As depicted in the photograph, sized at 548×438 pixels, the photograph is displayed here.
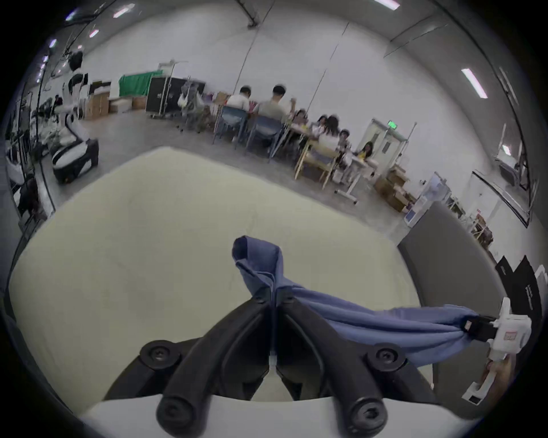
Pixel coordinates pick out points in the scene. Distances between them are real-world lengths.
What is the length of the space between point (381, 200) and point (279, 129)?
3784mm

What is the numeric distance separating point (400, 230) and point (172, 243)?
4.134 meters

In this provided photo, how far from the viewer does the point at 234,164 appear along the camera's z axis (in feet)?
7.600

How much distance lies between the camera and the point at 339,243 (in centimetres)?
79.7

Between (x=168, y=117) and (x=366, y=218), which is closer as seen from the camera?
(x=366, y=218)

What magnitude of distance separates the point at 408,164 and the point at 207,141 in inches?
269.10

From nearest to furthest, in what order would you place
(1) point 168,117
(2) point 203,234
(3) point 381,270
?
(2) point 203,234, (3) point 381,270, (1) point 168,117

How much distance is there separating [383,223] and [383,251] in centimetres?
240.1

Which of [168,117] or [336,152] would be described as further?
[168,117]

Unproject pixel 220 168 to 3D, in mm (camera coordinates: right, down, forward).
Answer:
(-346, -330, 969)

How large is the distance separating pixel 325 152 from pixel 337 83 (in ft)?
12.452

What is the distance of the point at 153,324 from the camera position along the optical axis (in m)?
0.269

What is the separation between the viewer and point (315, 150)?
2390 millimetres

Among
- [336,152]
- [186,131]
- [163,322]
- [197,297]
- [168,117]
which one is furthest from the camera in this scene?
[168,117]

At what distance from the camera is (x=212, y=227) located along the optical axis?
0.586 metres

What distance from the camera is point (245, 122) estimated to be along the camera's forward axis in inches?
108.06

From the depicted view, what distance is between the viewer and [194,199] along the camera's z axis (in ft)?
2.192

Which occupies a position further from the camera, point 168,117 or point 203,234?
point 168,117

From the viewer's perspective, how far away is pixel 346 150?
2876mm

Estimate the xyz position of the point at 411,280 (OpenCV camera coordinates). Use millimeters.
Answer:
(907, 403, 771)

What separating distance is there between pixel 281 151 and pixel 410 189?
575.1cm

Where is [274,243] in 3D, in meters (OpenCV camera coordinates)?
(0.000, 0.093, 0.641)

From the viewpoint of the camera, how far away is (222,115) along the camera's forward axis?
2486 mm
